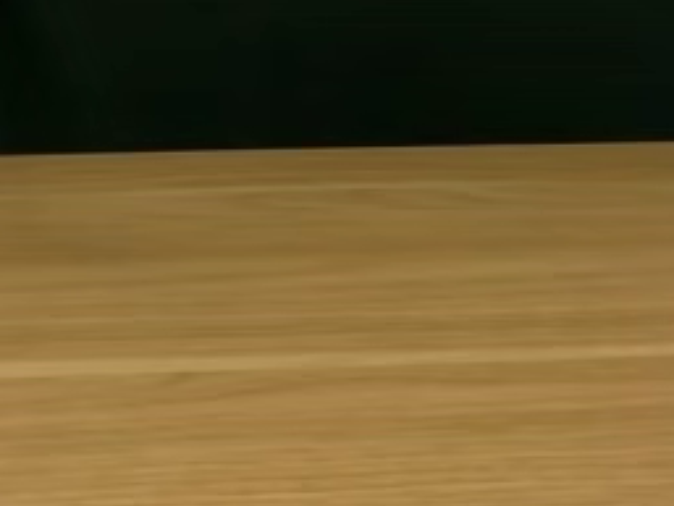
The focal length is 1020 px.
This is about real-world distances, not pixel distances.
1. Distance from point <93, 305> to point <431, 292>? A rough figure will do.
16 cm.
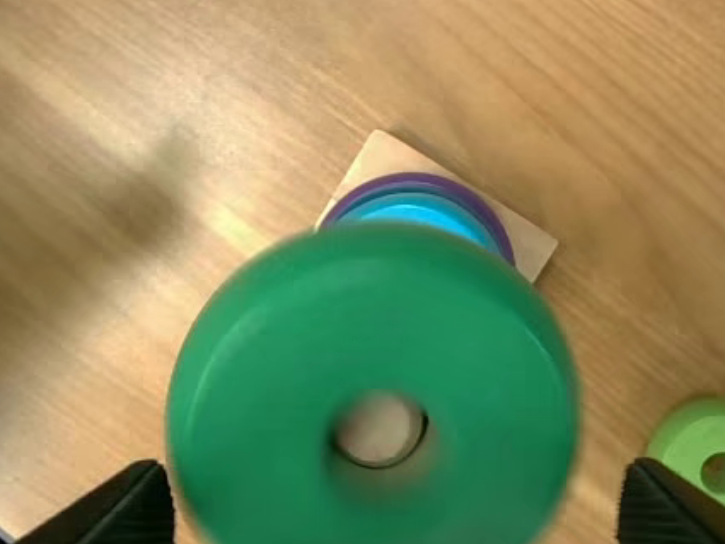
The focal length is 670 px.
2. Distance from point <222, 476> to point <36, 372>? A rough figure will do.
25 cm.
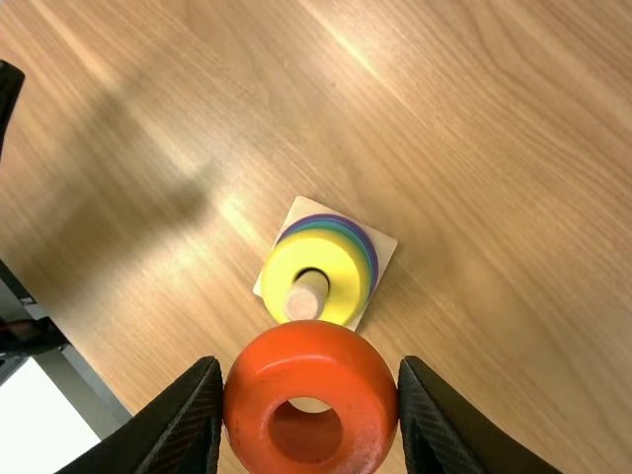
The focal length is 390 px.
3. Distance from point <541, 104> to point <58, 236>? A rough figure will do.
41 cm.
